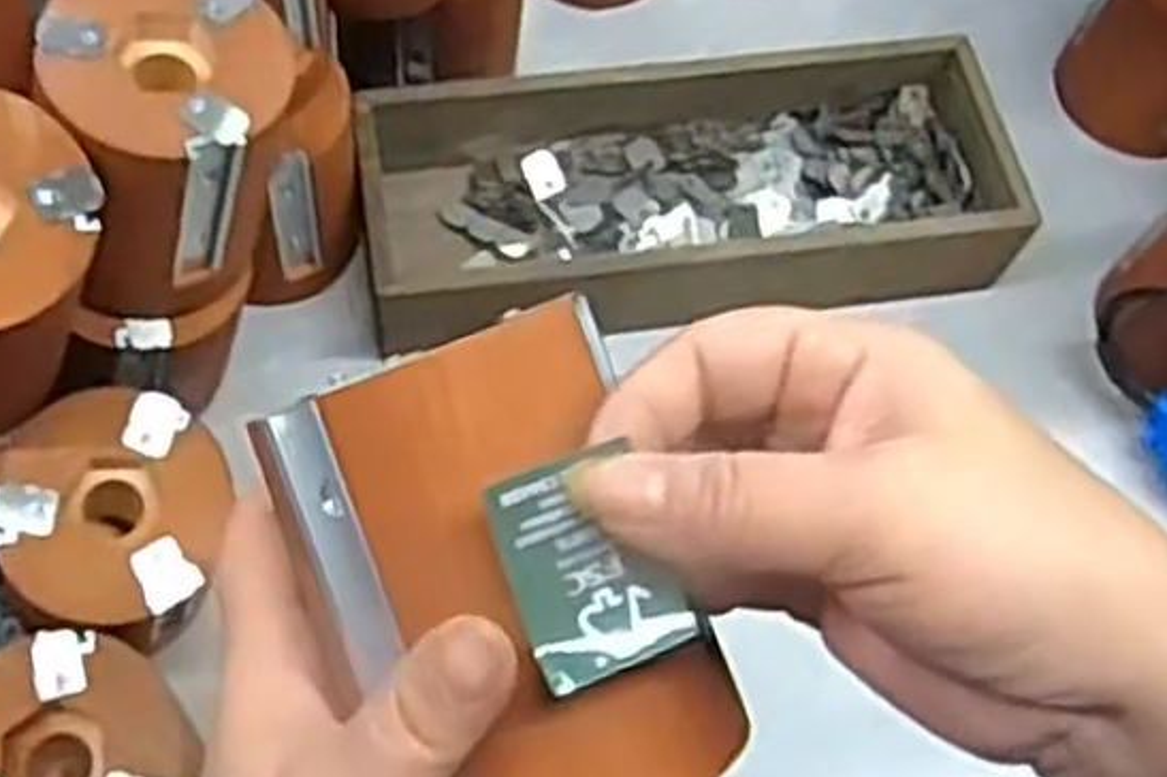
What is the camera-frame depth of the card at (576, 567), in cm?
26.4
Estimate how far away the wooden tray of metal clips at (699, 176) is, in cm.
62.9
